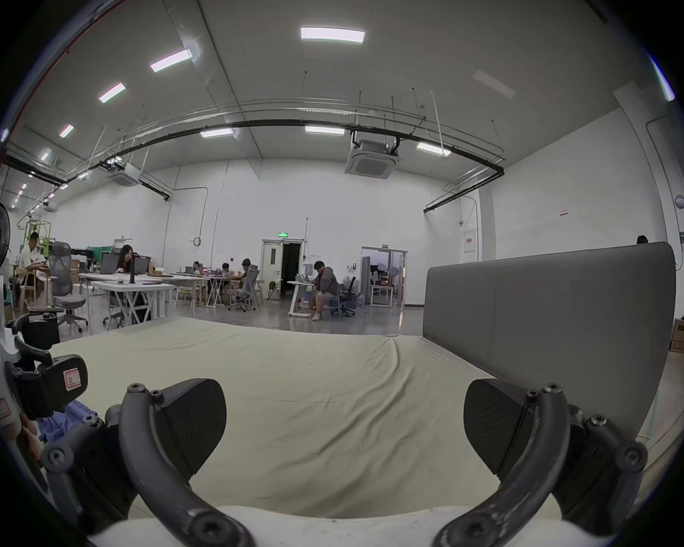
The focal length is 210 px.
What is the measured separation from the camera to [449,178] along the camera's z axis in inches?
287.90

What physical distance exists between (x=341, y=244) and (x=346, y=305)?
2656 millimetres

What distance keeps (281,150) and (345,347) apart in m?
7.561

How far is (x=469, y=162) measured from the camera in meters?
5.852

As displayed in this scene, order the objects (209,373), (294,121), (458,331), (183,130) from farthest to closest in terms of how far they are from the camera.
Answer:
(183,130)
(294,121)
(458,331)
(209,373)

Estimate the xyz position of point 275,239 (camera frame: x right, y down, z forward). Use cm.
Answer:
(-227.5, -118.4, 701.7)

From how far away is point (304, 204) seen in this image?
23.449 feet

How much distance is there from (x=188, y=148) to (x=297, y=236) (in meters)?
5.534

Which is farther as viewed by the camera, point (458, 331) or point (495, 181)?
point (495, 181)

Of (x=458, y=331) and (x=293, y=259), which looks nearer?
(x=458, y=331)

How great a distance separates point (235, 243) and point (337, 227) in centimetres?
366.1

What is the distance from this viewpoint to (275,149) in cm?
646.6

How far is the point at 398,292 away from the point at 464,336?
678.9cm

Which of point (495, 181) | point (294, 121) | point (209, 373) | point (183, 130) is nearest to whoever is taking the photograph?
point (209, 373)

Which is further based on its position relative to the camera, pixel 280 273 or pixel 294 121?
pixel 280 273

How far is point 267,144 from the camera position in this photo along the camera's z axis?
6.109 meters

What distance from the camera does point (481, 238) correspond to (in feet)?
21.124

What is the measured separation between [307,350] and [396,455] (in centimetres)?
77.4

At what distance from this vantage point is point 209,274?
4588mm

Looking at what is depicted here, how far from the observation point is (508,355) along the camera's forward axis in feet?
2.016

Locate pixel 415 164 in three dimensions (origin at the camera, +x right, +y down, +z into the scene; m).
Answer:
(2.691, -4.034, 6.892)

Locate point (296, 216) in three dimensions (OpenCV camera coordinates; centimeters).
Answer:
(-158.9, -197.4, 711.2)

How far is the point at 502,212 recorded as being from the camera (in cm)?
605.8
